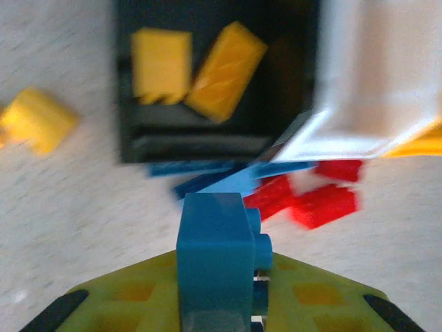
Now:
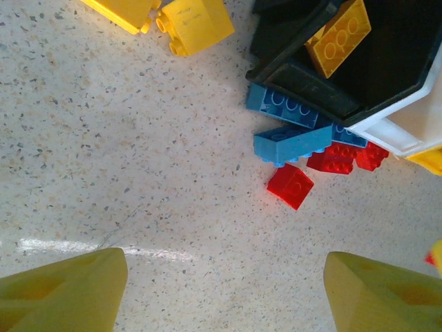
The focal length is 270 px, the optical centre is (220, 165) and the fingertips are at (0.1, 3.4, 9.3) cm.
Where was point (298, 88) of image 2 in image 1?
[178, 151]
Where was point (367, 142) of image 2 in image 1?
[314, 162]
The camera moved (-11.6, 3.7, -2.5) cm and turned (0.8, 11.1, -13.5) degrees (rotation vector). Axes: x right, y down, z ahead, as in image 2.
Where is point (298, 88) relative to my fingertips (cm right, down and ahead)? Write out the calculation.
Match in image 1: (178, 151)
Lens distortion: small
Corrected for the turn = (178, 151) rotated by (-0.8, -11.1, 13.5) degrees = (127, 138)
Shift in x = 127 − 298 = -171 px
Pixels from centre = 127 − 220 = -93 px
Depth = (focal length × move right − pixels from centre × move ahead) ÷ shift = (270 × (-11.6) − (-93) × (-2.5)) ÷ (-171) = (-3132 − 232.5) ÷ (-171) = -3364.5 ÷ (-171) = 19.7 cm
Right of the camera = (x − centre x) × depth ÷ focal length = (298 − 220) × 19.7 ÷ 270 = 5.7 cm
Down from the camera = (y − centre y) × depth ÷ focal length = (88 − 165) × 19.7 ÷ 270 = -5.6 cm
From the fingertips = (right, down, depth) − fingertips = (5.7, -5.6, 19.7) − (0.1, 3.4, 9.3) = (5.6, -9.0, 10.4) cm
Between the fingers? no
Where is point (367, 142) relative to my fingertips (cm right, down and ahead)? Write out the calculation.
Match in image 1: (314, 162)
Lens distortion: small
Corrected for the turn = (314, 162) rotated by (-0.8, -11.1, 13.5) degrees = (257, 181)
Shift in x = 257 − 367 = -110 px
Pixels from centre = 257 − 220 = 37 px
Depth = (focal length × move right − pixels from centre × move ahead) ÷ shift = (270 × (-11.6) − 37 × (-2.5)) ÷ (-110) = (-3132 − (-92.5)) ÷ (-110) = -3039.5 ÷ (-110) = 27.6 cm
Right of the camera = (x − centre x) × depth ÷ focal length = (367 − 220) × 27.6 ÷ 270 = 15.0 cm
Down from the camera = (y − centre y) × depth ÷ focal length = (142 − 165) × 27.6 ÷ 270 = -2.4 cm
From the fingertips = (right, down, depth) − fingertips = (15.0, -2.4, 27.6) − (0.1, 3.4, 9.3) = (14.9, -5.8, 18.3) cm
Between the fingers? no
